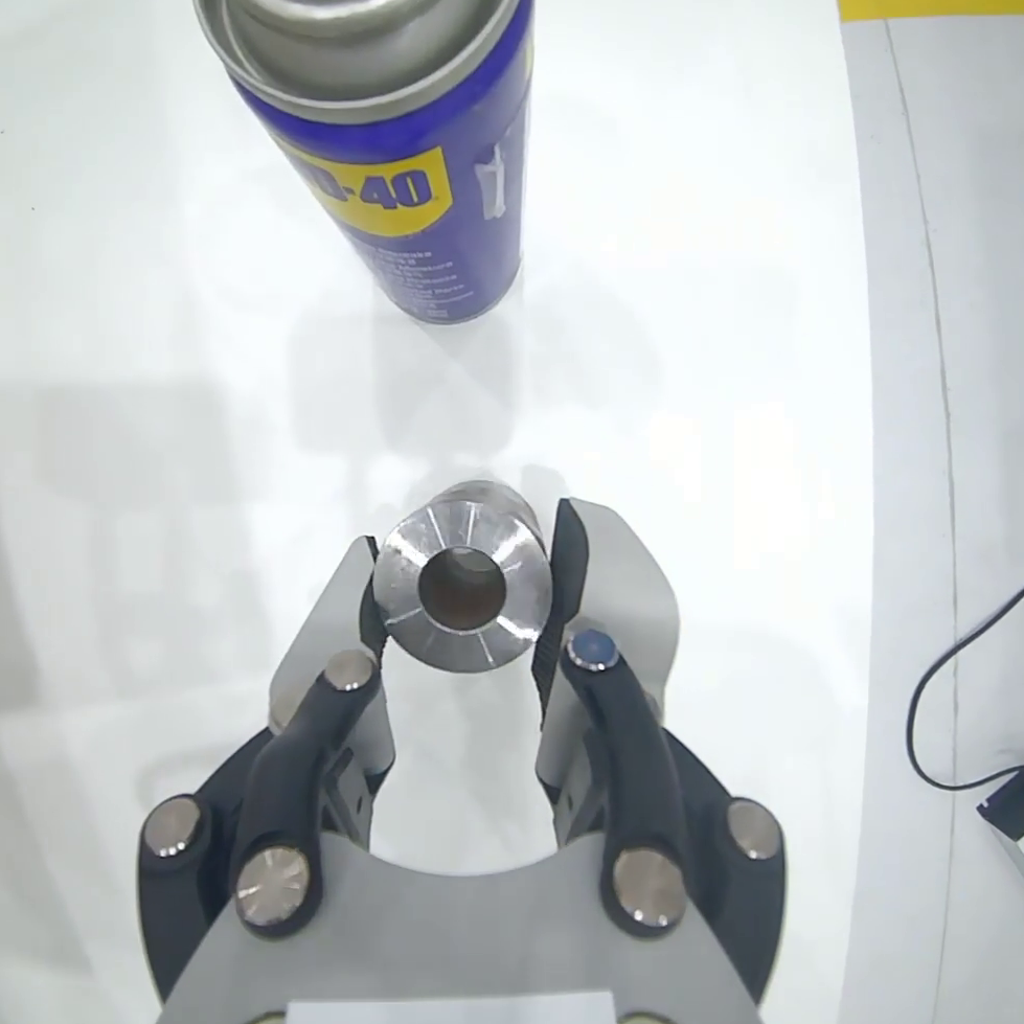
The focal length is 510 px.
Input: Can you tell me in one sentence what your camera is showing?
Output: My gripper's two jaws are on either side of a hollow, round metal part on a white surface, with a blue and yellow WD-40 can standing beyond it and a black cable off to the right.
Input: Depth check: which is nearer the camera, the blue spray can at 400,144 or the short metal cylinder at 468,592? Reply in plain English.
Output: The closer one is the blue spray can.
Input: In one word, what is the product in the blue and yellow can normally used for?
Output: Lubrication
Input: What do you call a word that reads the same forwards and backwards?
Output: A palindrome
